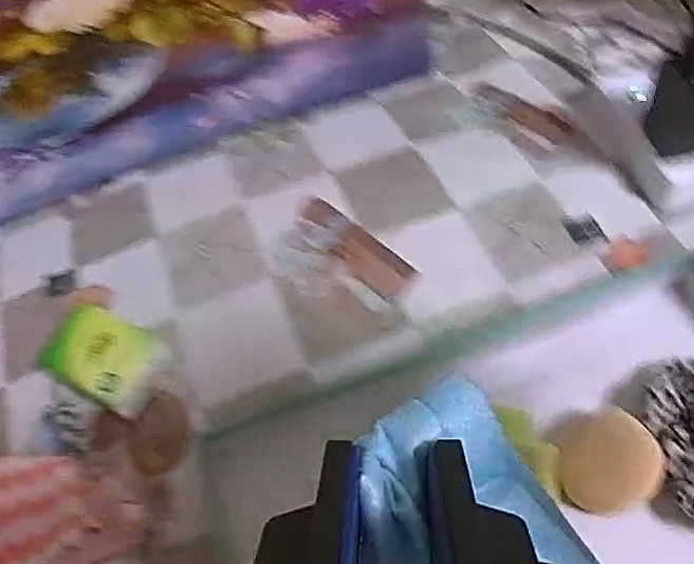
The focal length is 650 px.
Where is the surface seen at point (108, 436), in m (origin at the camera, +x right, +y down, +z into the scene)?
(-0.133, 0.085, 0.334)

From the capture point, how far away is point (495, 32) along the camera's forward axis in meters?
0.53

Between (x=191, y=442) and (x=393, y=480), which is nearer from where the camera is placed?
(x=393, y=480)

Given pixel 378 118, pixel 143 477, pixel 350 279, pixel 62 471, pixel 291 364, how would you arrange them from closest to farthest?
1. pixel 62 471
2. pixel 143 477
3. pixel 291 364
4. pixel 350 279
5. pixel 378 118

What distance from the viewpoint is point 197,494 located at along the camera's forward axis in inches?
12.24

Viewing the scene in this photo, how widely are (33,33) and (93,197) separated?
5.18 inches

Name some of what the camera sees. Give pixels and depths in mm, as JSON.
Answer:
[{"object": "blue cloth", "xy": [388, 520], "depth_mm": 115}]

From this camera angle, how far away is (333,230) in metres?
0.40

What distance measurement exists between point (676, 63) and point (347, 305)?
249mm

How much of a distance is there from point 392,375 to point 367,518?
205 mm

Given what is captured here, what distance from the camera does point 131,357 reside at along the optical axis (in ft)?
1.10

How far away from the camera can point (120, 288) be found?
394 millimetres

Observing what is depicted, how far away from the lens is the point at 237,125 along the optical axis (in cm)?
47.1

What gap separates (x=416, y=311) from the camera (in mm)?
360

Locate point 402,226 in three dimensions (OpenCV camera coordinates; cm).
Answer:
(3.4, -3.5, 39.8)

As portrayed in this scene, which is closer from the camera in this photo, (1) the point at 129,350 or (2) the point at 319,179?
(1) the point at 129,350

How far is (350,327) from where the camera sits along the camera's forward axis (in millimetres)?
359

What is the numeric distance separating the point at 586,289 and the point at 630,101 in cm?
18.0
